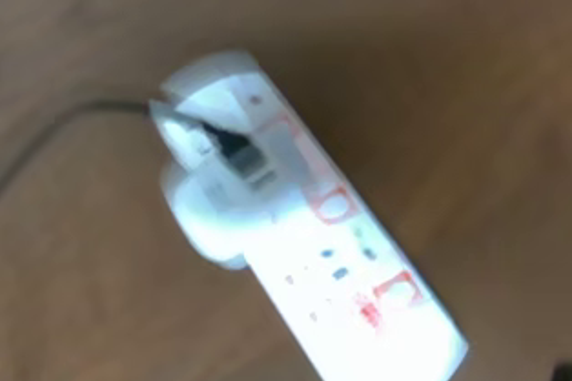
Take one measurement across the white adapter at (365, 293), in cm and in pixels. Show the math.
Actual size ≈ 6.5 cm
Endpoints: (301, 344), (408, 261)
Size in the image = √((408 - 301)² + (344 - 261)²) = 135 px
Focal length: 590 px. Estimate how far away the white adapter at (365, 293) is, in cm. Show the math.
Depth = focal length × actual size / size in the image = 590 × 6.5 / 135 = 28.4 cm
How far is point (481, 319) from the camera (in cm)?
28.7
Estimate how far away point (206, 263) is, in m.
0.337
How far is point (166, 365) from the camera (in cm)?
32.6
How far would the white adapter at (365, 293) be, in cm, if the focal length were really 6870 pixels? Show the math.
Depth = focal length × actual size / size in the image = 6870 × 6.5 / 135 = 330.8 cm
